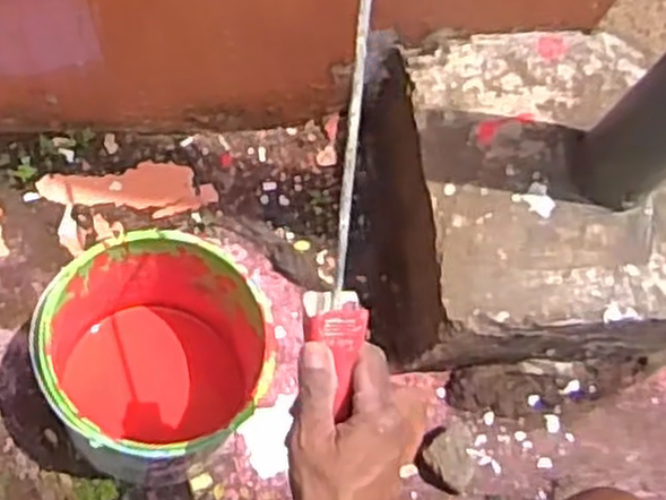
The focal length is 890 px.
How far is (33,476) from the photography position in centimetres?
78.6

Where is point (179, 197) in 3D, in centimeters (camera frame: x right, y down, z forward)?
(-16.4, -5.4, 92.8)

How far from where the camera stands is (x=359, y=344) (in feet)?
1.686

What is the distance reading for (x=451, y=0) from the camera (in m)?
0.837

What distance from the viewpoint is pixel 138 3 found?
2.510 ft

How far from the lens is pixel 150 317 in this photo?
2.835 ft

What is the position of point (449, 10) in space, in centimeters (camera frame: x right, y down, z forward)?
(9.3, -20.6, 84.9)

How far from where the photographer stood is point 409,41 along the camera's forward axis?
87.8 centimetres

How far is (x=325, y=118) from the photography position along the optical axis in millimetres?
971

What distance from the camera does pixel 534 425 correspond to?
3.009 feet

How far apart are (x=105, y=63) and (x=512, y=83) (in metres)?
0.370

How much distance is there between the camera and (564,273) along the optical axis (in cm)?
81.4

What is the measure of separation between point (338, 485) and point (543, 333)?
1.227 feet

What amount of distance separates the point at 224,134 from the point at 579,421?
1.524ft

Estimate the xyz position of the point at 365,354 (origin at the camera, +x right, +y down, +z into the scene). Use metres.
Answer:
(0.016, 0.061, 0.524)

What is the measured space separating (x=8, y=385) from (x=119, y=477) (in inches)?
5.97
